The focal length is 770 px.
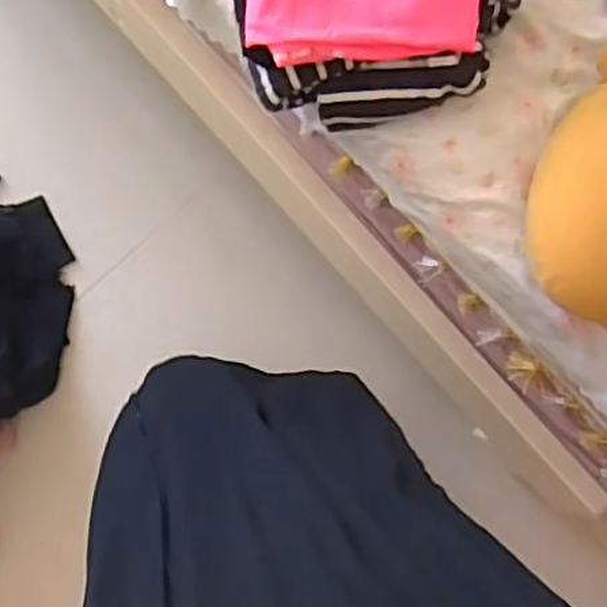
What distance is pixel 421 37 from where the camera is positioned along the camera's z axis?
2.103 ft

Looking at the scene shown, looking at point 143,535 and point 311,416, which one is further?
point 311,416

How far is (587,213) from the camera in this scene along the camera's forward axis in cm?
63.2

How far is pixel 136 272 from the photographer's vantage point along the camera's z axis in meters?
1.176

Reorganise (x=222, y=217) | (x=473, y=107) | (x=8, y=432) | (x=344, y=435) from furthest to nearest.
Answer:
(x=222, y=217) → (x=8, y=432) → (x=344, y=435) → (x=473, y=107)

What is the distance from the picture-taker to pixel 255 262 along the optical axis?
1233mm

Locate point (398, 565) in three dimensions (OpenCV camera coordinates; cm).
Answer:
(6.7, 18.8, 55.2)

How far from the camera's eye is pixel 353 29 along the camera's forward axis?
2.086 ft

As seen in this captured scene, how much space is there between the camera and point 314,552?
574 millimetres

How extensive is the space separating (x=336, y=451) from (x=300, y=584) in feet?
0.827

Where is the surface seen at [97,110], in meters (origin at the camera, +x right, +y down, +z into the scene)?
(-0.330, -0.305, 1.224)

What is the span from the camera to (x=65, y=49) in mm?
1207

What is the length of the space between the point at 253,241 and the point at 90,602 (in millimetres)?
674

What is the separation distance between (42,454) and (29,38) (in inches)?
25.18

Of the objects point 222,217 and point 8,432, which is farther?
point 222,217

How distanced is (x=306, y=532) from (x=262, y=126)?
512 millimetres

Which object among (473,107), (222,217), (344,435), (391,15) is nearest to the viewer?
(391,15)

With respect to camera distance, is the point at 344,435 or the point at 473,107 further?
the point at 344,435

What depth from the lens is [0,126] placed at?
118.5 cm

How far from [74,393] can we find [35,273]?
18.8 centimetres

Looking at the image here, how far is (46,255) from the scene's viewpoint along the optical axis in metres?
1.146

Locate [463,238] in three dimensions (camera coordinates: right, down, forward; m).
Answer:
(0.145, -0.059, 0.730)

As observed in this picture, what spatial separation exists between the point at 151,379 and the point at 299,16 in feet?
1.781
